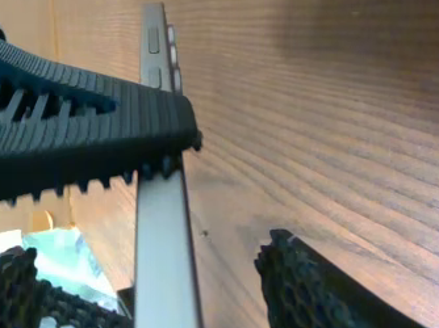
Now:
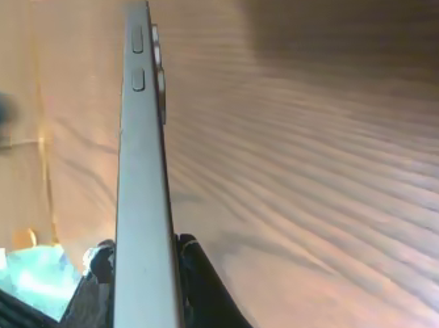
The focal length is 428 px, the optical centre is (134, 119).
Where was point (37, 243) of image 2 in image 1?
[54, 225]
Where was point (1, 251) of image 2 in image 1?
[18, 232]
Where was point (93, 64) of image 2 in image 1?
[119, 43]
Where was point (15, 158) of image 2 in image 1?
hidden
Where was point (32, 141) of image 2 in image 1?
hidden
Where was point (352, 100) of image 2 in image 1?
[424, 71]
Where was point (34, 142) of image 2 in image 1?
hidden
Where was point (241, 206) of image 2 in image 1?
[281, 189]
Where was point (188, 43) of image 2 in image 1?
[227, 17]
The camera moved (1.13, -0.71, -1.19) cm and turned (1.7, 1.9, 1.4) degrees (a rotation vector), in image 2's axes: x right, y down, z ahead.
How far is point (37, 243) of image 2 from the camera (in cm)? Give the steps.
Same point in image 1: (54, 225)
Lens distortion: small
With the camera's turn undone = (54, 225) rotated by (-1.7, -1.9, -1.4) degrees = (41, 241)
Disparity in x = 41 - 37 = 4 px, too small to triangulate
Depth: about 85.7 cm
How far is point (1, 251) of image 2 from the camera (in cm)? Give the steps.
Same point in image 1: (18, 232)
Lens distortion: small
With the camera's turn undone = (18, 232) rotated by (-1.7, -1.9, -1.4) degrees = (5, 250)
Disparity in x = 5 - 1 = 4 px, too small to triangulate
Depth: about 84.0 cm
